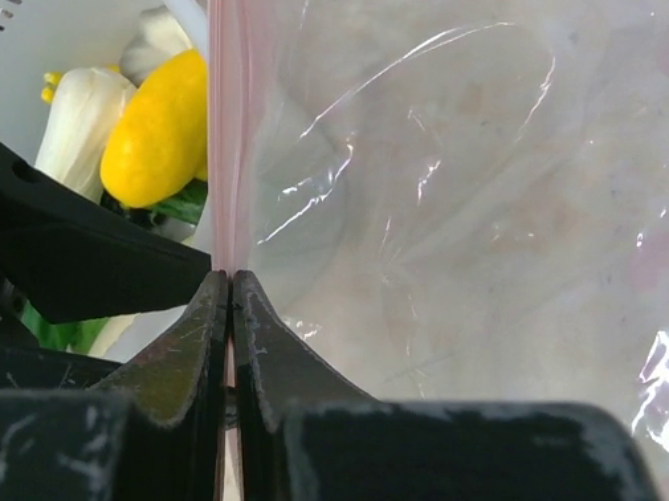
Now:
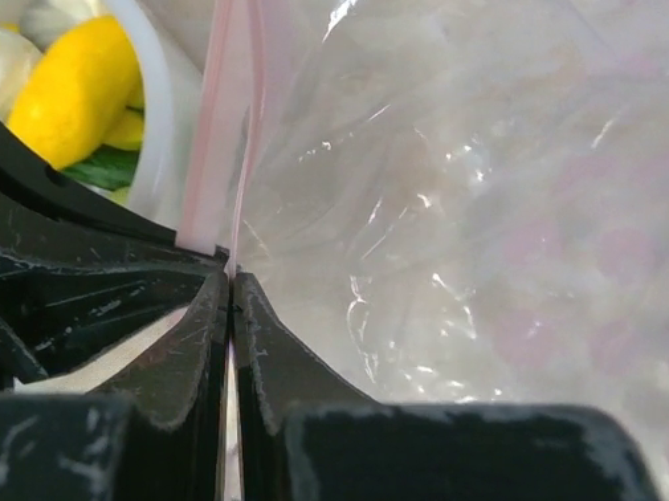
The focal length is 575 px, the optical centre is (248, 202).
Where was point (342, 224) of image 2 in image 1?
[452, 264]
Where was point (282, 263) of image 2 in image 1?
[383, 307]
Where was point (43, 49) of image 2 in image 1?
[138, 85]
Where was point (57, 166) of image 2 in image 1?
[147, 201]
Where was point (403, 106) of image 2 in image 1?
[522, 128]
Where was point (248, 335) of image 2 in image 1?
on the gripper
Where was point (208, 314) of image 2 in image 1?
on the gripper
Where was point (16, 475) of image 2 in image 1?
on the gripper
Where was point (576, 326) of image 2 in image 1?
out of view
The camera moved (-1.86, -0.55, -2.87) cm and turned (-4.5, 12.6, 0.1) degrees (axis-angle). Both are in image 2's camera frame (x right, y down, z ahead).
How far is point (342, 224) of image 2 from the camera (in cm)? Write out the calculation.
In image 1: (452, 264)
Lens distortion: small
With the camera's turn undone = (452, 264) rotated by (4.5, -12.6, -0.1) degrees = (317, 216)
Shift in x = 317 − 342 = -25 px
Pixels from centre = 317 − 248 = 69 px
Depth = (focal length × move right − pixels from centre × move ahead) ÷ shift = (575 × (-1.86) − 69 × (-2.87)) ÷ (-25) = (-1069.5 − (-198.03)) ÷ (-25) = -871.47 ÷ (-25) = 34.9 cm
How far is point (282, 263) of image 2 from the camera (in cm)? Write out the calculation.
In image 1: (383, 307)
Lens distortion: small
With the camera's turn undone = (383, 307) rotated by (4.5, -12.6, -0.1) degrees = (253, 258)
Shift in x = 253 − 282 = -29 px
Pixels from centre = 253 − 248 = 5 px
Depth = (focal length × move right − pixels from centre × move ahead) ÷ shift = (575 × (-1.86) − 5 × (-2.87)) ÷ (-29) = (-1069.5 − (-14.35)) ÷ (-29) = -1055.15 ÷ (-29) = 36.4 cm
